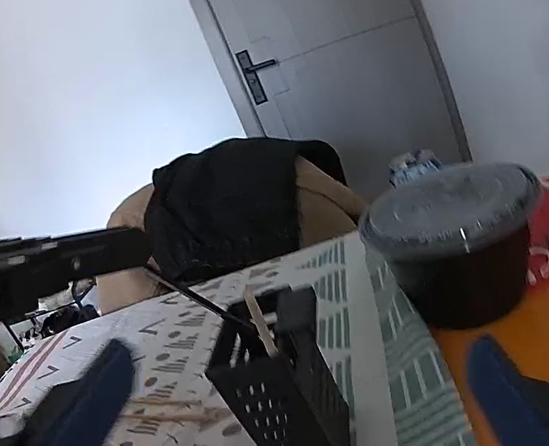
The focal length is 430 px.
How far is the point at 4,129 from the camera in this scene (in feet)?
6.066

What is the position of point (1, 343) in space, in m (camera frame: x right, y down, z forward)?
(-1.812, 0.794, 2.330)

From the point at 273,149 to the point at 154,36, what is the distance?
1271 millimetres

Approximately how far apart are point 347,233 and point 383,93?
1.218 metres

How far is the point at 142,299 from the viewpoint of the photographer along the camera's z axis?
2.358 feet

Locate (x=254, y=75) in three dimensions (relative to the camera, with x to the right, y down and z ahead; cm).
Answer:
(-8.6, -60.9, 169.6)

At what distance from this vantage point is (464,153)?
174.8cm

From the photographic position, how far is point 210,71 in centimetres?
170.6

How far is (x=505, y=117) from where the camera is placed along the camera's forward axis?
3.944 ft

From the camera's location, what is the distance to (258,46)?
165.2cm

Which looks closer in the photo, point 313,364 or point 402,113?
point 313,364

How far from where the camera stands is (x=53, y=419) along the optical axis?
7.7 centimetres

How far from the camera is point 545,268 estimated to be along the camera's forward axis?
360 millimetres

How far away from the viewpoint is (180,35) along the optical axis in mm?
1656

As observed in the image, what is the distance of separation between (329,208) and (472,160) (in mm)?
1361

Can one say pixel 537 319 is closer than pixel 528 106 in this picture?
Yes

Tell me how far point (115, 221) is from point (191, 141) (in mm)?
1097

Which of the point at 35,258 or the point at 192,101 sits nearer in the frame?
the point at 35,258

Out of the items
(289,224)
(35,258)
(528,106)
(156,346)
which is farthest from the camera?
(528,106)

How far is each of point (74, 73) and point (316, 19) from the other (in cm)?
111.2

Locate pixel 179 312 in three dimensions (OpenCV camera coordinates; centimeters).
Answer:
(-13.5, 12.8, 59.0)

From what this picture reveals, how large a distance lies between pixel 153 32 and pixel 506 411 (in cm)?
188.3

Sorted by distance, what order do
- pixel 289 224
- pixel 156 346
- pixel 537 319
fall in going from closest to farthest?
pixel 537 319
pixel 156 346
pixel 289 224
